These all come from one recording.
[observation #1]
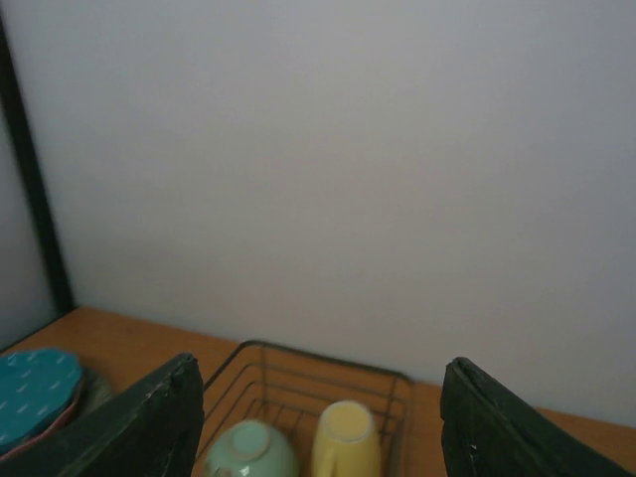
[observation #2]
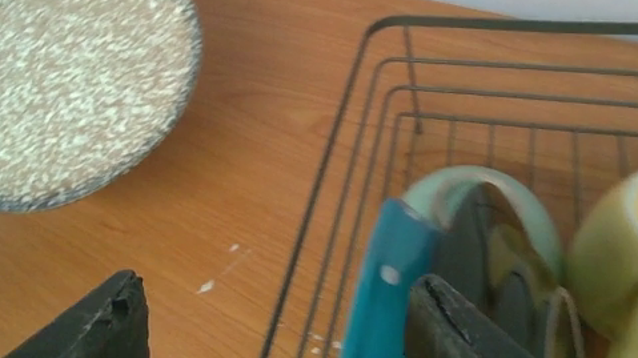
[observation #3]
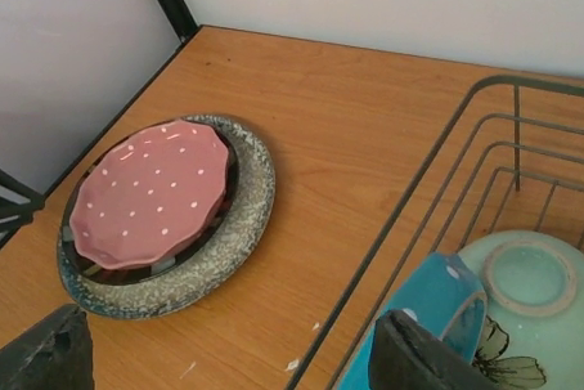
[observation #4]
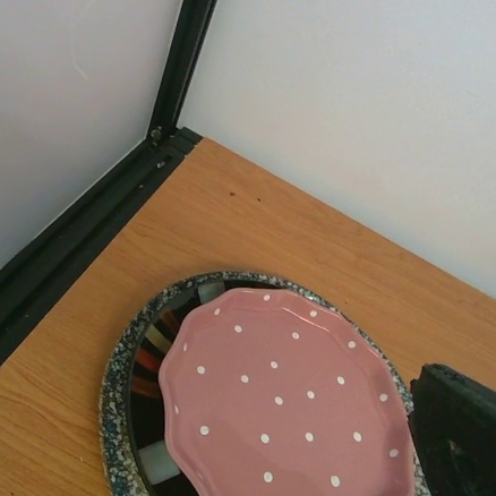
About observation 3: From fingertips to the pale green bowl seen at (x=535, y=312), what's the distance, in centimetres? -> 29.5
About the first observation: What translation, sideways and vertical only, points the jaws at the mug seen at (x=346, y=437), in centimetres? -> 2.6 to the right, 30.3 down
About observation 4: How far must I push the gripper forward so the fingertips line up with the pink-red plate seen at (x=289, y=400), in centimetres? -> 18.2
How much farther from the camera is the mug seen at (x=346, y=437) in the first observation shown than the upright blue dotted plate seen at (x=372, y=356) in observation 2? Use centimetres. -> 22.8
